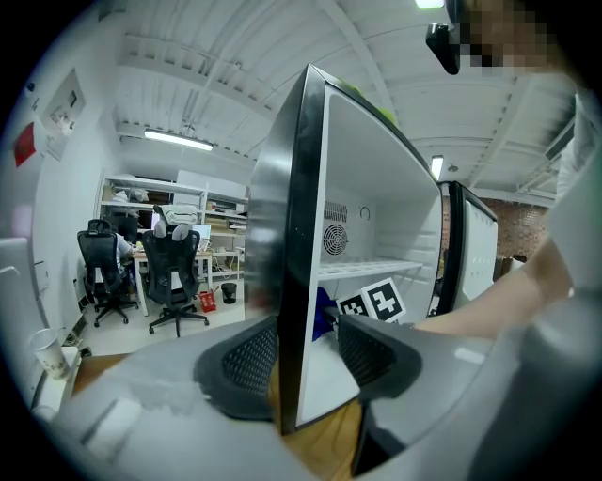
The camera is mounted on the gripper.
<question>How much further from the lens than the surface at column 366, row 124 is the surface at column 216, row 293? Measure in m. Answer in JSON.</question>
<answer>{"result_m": 2.009}</answer>
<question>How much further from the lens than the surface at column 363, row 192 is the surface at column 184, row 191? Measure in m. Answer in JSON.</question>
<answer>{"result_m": 2.020}</answer>
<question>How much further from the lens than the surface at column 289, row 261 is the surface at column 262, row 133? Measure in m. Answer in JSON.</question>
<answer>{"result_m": 2.129}</answer>
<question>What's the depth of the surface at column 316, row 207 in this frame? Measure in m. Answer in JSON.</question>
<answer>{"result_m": 0.100}</answer>
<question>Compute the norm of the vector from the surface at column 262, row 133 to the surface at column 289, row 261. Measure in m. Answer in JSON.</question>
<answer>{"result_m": 3.103}</answer>
